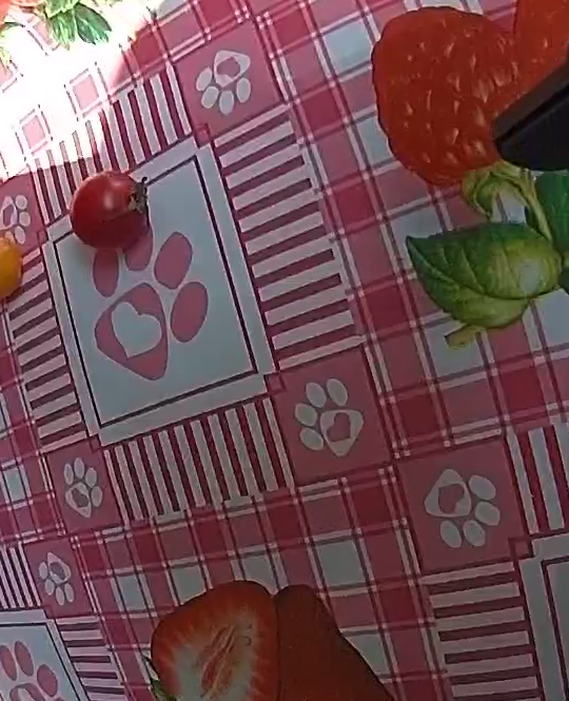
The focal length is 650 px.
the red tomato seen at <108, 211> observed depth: 17.3cm
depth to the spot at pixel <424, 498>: 15.2cm
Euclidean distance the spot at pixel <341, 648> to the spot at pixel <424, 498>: 5.1cm
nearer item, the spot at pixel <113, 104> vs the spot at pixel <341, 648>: the spot at pixel <341, 648>
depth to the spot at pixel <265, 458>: 17.3cm
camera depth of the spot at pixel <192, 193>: 17.9cm
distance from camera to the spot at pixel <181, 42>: 17.5cm
